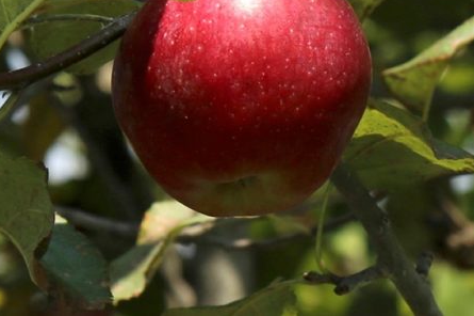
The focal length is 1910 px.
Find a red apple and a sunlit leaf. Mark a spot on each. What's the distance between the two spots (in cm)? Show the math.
Red apple: at (243, 88), depth ≈ 51.7 cm
Sunlit leaf: at (471, 30), depth ≈ 68.4 cm
Difference across the image ≈ 8.5 cm
Depth difference = 68.4 - 51.7 = 16.7 cm
Straight-line distance = sqrt(difference across the image^2 + depth difference^2) = sqrt(8.5^2 + 16.7^2) = 18.7 cm
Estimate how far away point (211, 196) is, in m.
0.546
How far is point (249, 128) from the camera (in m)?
0.519
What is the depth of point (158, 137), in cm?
53.0
